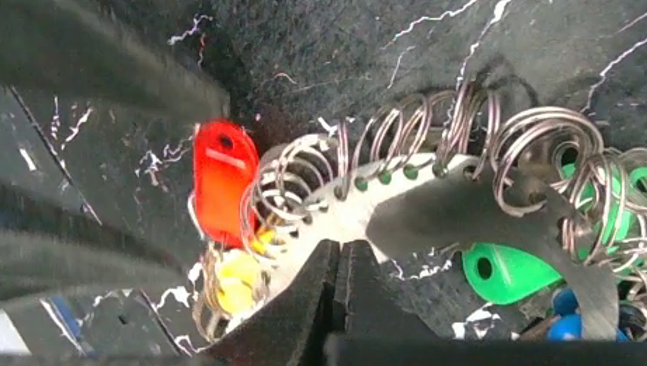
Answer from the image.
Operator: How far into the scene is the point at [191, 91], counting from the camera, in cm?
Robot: 17.1 centimetres
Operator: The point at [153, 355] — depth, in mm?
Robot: 278 millimetres
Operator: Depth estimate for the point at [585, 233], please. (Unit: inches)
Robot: 5.2 inches
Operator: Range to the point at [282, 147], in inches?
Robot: 7.3 inches
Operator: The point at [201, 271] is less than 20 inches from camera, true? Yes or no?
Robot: yes
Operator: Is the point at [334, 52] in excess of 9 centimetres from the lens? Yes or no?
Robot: yes
